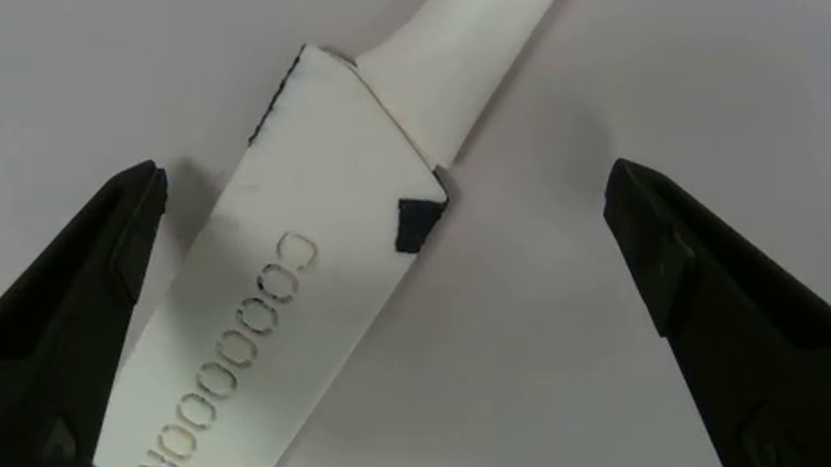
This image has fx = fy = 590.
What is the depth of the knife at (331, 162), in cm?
12.5
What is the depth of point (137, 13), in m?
0.129
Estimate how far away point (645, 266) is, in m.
0.107
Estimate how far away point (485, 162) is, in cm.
13.3
